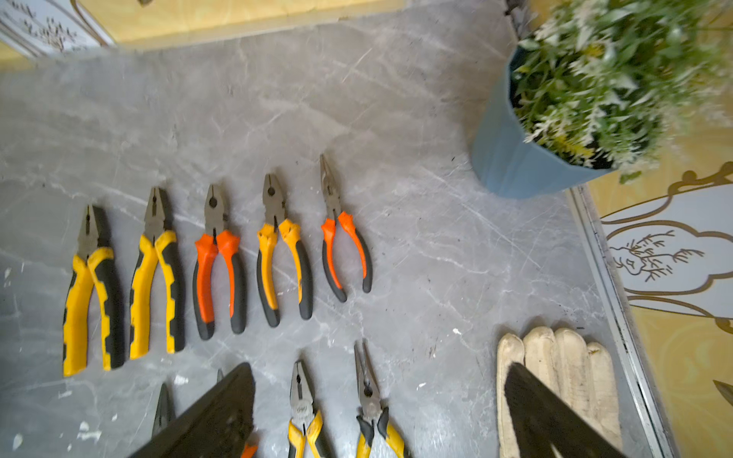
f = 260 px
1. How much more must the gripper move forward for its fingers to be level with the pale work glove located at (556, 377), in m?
0.126 meters
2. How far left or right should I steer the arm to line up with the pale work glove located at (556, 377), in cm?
20.0 centimeters right
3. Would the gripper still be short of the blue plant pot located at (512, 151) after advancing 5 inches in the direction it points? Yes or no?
yes
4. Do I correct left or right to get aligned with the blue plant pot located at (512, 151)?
right
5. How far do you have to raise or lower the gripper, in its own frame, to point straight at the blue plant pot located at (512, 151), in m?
0.042 meters up
